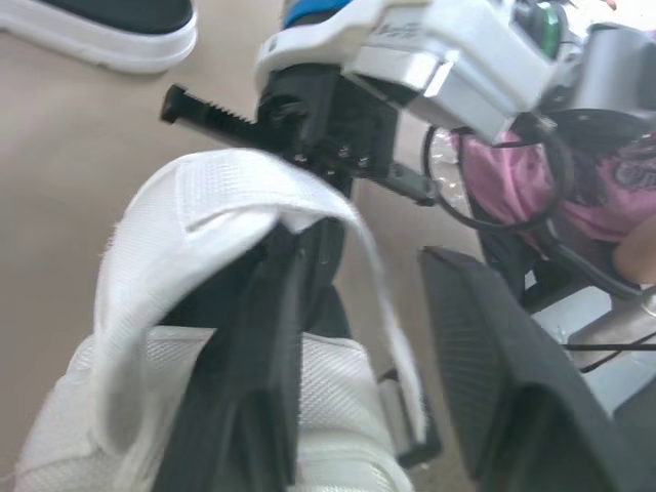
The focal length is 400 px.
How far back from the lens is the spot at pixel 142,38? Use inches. Approximately 8.2 inches.
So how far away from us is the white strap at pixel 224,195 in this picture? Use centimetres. Approximately 7.5 centimetres.
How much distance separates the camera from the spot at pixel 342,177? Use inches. Approximately 6.1 inches.
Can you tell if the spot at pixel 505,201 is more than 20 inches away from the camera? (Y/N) Y.
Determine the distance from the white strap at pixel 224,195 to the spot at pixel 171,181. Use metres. Approximately 0.013 metres.
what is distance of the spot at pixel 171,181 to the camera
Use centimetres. Approximately 7.9 centimetres.
